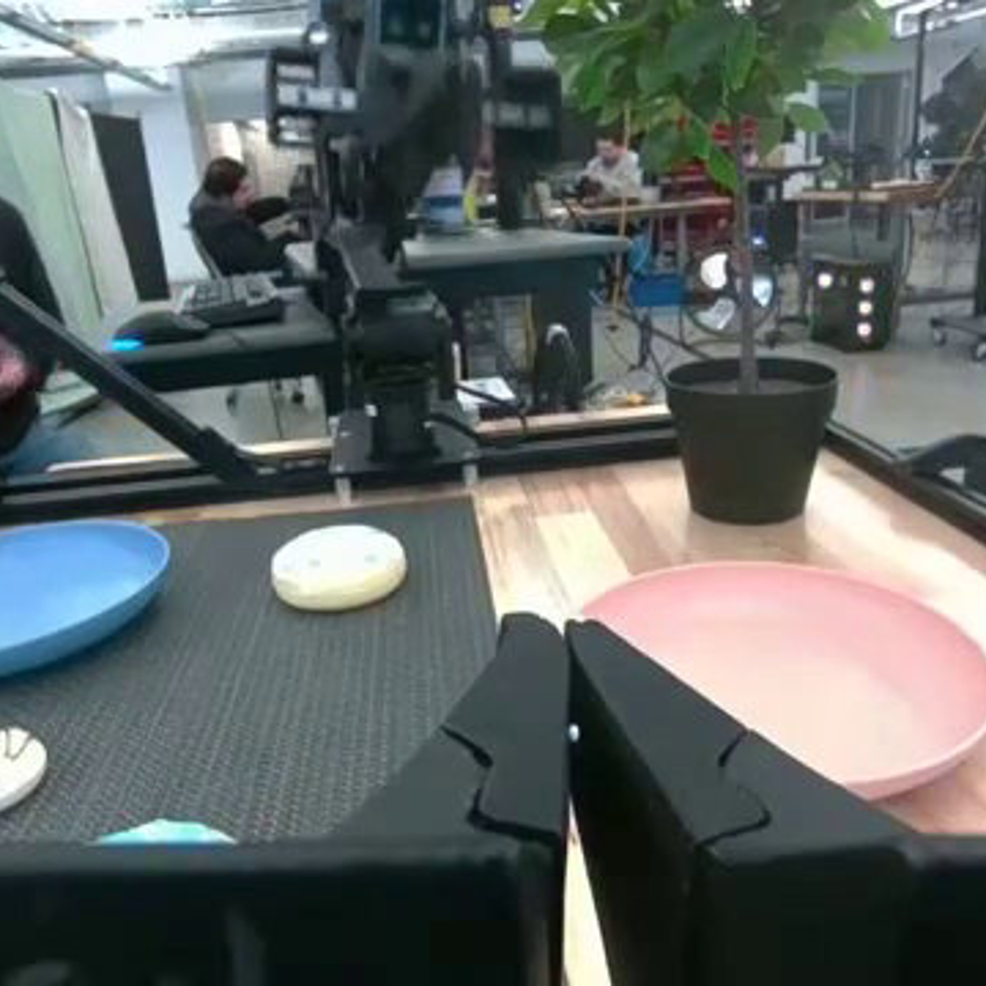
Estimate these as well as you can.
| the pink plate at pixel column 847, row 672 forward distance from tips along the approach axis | 27.6 cm |
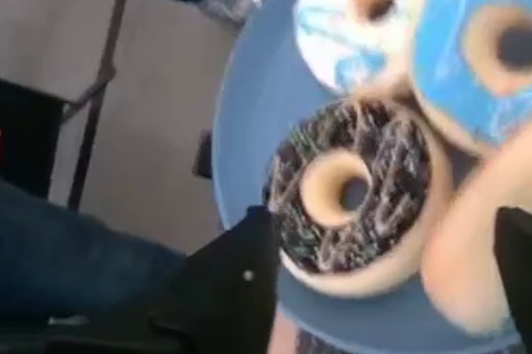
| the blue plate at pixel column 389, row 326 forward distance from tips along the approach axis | 5.5 cm |
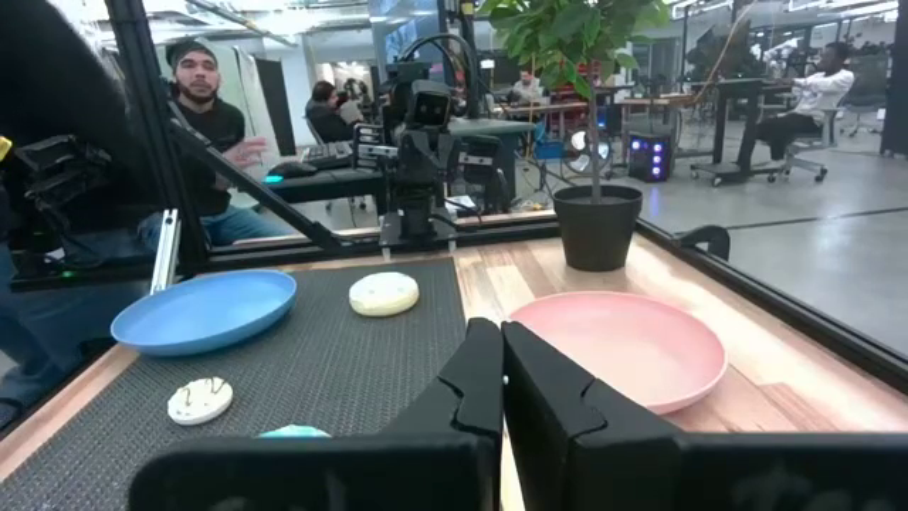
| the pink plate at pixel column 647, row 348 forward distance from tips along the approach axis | 27.6 cm |
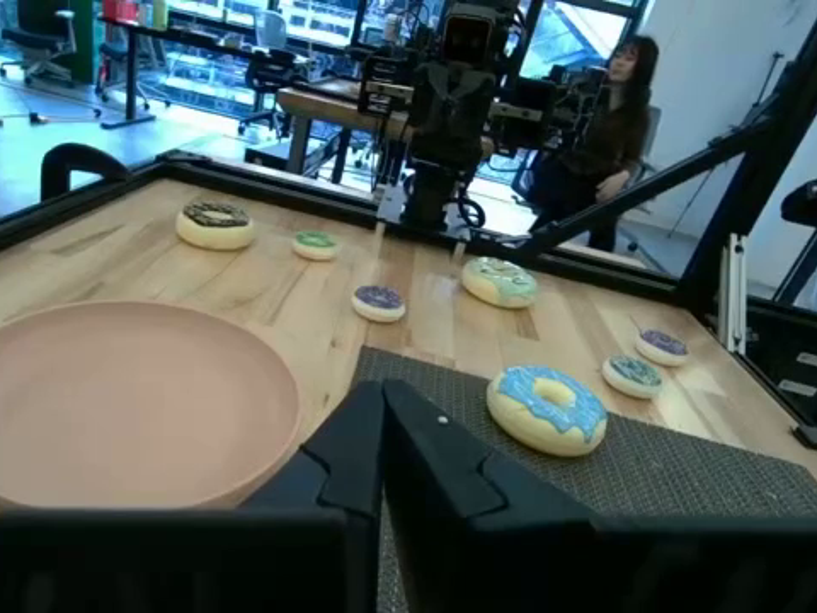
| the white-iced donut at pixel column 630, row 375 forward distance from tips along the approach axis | 33.3 cm |
